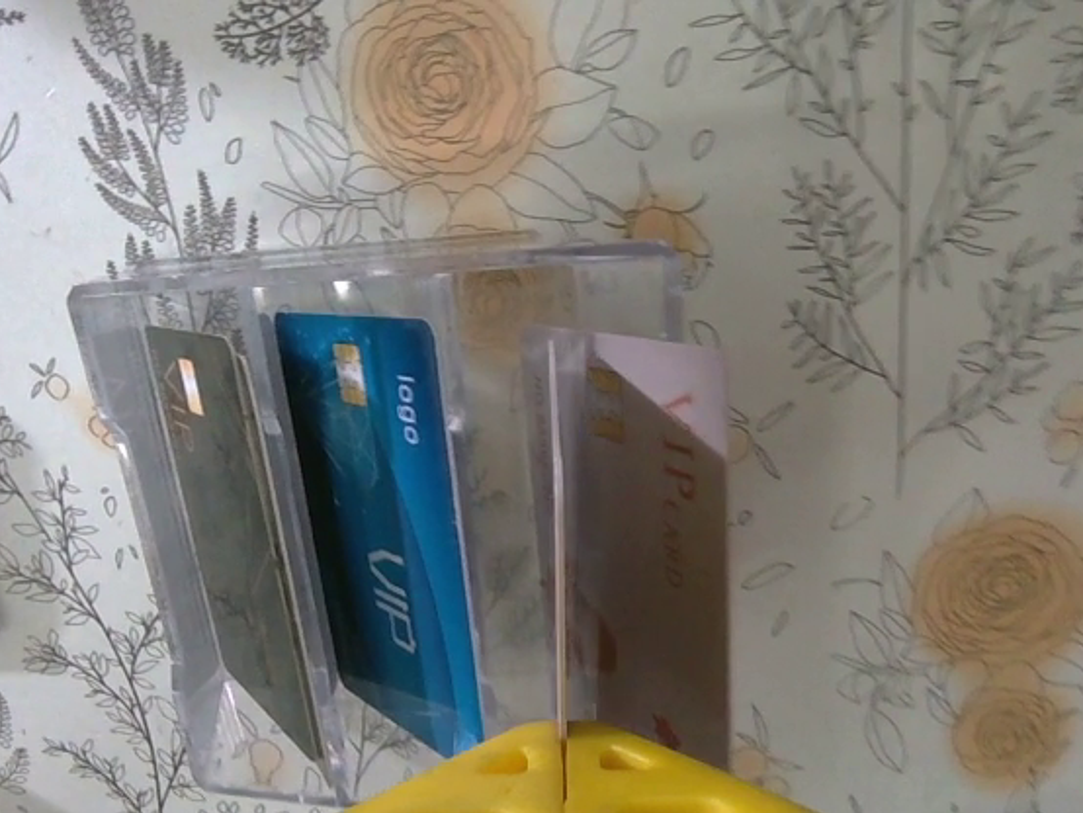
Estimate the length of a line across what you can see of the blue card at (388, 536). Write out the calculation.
Actual span ≈ 8.2 cm
Edges: (352, 317), (422, 739)
Apparent span = sqrt((422 - 352)^2 + (739 - 317)^2) = 428 px
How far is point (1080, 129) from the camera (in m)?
0.153
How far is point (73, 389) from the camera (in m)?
0.179
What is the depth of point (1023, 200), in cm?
15.7
